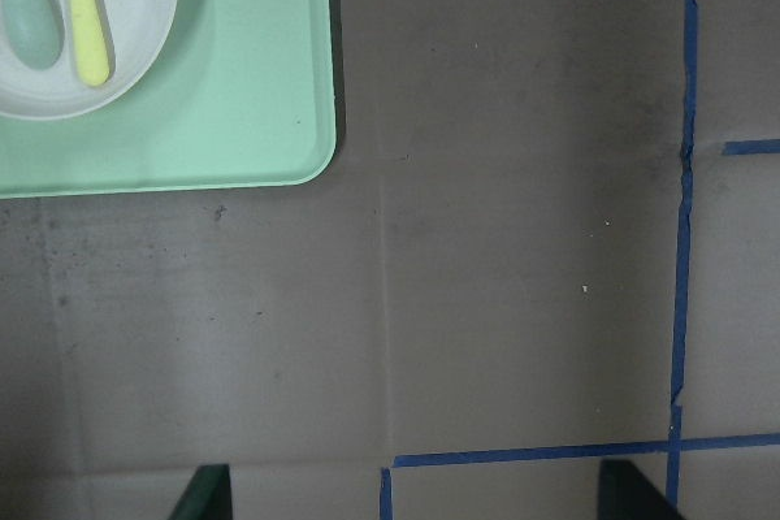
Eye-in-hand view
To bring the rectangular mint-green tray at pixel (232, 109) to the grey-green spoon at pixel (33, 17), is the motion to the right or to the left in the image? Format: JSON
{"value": "left"}

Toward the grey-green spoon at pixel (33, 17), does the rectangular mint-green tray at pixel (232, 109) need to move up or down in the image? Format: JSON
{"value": "up"}

